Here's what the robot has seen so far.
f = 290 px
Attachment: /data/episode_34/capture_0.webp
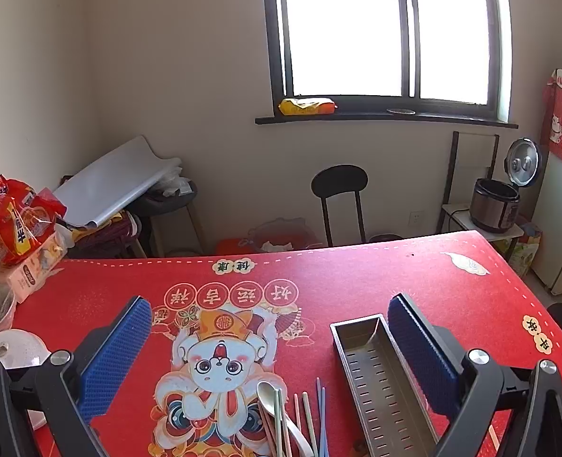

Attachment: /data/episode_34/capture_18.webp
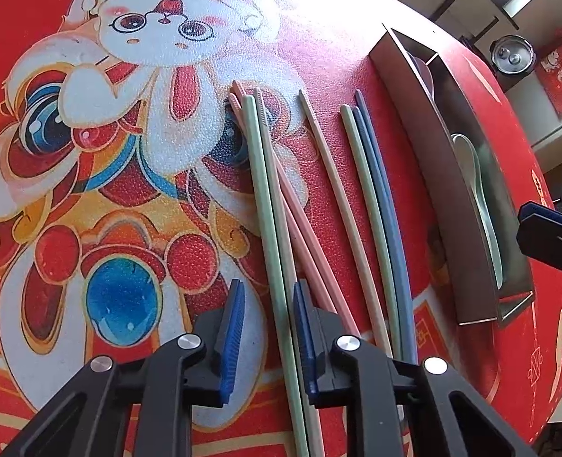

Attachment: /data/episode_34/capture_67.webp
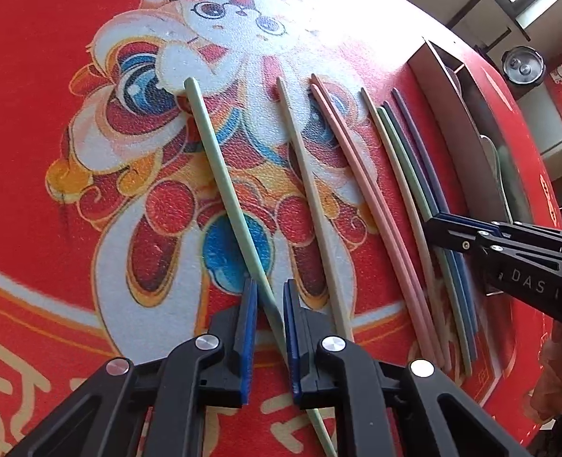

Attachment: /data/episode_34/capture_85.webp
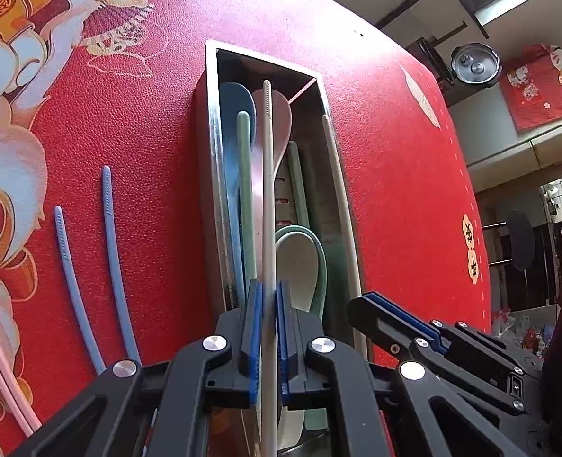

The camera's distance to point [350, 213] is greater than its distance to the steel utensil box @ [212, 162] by 0.05m.
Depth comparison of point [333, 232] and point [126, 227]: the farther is point [333, 232].
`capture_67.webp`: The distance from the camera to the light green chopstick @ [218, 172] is 0.14m.
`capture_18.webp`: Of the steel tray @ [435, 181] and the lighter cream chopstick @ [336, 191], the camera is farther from the steel tray.
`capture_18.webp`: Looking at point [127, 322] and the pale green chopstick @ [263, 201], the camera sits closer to point [127, 322].
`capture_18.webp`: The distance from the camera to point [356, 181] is 0.19m.
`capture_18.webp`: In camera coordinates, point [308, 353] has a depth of 0.08m.
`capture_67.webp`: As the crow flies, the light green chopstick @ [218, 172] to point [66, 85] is 0.11m.
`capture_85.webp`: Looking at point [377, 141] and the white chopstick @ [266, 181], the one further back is point [377, 141].
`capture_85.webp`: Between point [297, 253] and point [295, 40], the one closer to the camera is point [297, 253].
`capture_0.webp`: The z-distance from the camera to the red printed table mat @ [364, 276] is 0.63m.
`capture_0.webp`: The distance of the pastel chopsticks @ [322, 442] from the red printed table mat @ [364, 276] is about 0.38m.
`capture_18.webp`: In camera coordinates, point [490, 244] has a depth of 0.20m.
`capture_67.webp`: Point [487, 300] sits 0.21m from the camera.
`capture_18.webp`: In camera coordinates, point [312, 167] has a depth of 0.17m.
